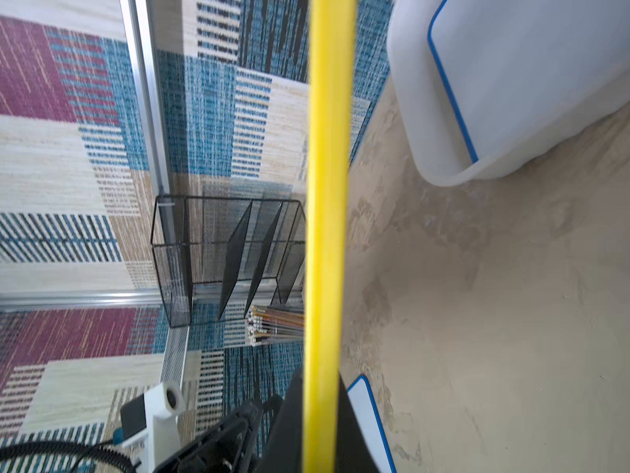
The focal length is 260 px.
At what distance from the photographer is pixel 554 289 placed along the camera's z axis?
0.725ft

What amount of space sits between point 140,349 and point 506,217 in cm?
87.9

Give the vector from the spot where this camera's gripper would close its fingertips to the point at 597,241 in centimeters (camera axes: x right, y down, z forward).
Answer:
(21.0, -4.6, 10.1)

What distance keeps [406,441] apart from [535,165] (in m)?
0.37

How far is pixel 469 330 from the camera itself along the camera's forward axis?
0.968 feet

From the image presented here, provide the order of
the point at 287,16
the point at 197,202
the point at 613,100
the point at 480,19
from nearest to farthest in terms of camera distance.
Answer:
the point at 613,100 → the point at 480,19 → the point at 287,16 → the point at 197,202

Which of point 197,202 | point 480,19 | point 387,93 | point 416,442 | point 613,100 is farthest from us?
point 197,202

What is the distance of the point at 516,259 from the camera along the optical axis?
0.821 feet

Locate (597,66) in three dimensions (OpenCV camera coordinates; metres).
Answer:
(0.210, -0.117, 0.194)

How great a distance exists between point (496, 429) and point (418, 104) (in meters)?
0.33

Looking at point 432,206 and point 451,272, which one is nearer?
point 451,272

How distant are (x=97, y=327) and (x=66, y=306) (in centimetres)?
10.8

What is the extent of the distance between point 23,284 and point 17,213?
10.30 inches

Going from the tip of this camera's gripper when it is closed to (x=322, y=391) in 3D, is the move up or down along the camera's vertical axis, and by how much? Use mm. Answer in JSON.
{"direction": "up", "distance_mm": 19}

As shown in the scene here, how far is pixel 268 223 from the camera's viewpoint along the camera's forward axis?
2.257 feet

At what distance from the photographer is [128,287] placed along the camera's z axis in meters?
0.79

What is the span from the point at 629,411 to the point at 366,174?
0.42 meters

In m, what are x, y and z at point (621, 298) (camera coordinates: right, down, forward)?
(0.214, 0.040, 0.184)

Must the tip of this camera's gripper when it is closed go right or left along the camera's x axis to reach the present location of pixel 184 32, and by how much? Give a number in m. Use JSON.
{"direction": "left", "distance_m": 0.199}

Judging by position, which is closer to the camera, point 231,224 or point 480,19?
point 480,19

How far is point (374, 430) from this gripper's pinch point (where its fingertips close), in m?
0.46

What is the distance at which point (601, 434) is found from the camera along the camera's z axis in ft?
0.63

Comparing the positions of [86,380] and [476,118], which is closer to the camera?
[476,118]

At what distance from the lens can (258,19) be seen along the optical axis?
40.7 centimetres

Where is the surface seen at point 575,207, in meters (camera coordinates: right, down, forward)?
(0.207, -0.022, 0.209)

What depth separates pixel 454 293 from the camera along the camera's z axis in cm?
31.5

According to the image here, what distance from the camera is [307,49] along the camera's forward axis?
0.45 metres
